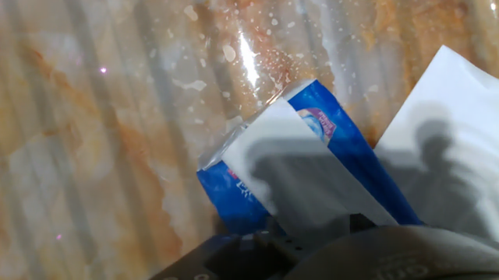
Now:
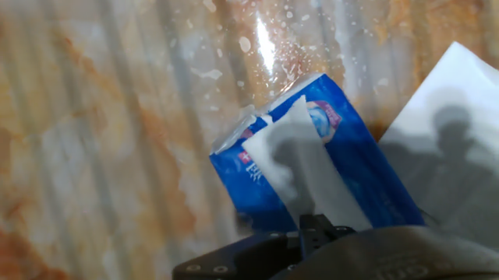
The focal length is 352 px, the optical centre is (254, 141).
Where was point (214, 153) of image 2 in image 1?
[201, 169]
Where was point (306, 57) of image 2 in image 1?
[293, 65]
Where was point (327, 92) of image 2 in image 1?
[319, 98]
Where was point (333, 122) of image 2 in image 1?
[327, 130]
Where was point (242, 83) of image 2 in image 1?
[228, 94]
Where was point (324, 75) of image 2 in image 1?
[316, 81]
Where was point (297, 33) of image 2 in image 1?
[283, 40]
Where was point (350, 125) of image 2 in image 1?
[345, 133]
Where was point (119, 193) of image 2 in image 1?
[96, 217]
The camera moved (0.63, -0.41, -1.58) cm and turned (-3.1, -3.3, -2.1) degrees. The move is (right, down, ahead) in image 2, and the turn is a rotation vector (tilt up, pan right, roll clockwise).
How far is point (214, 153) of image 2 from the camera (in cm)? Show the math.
In image 1: (201, 169)
Lens distortion: small
Without the rotation = (201, 169) rotated by (3.1, 3.3, 2.1) degrees = (221, 148)
Shift in x = 221 - 214 = 7 px, too small to triangulate
Depth ≈ 23.9 cm
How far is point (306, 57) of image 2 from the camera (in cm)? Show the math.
In image 1: (293, 65)
Lens distortion: small
Without the rotation = (293, 65) rotated by (3.1, 3.3, 2.1) degrees = (318, 46)
Shift in x = 318 - 306 = 12 px
Pixels from centre = 318 - 254 = 64 px
Depth = (focal length × move right - pixels from centre × move ahead) / shift = (352 × 0.63 - 64 × (-1.58)) / 12 = (221.76 - (-101.12)) / 12 = 322.88 / 12 = 26.9 cm
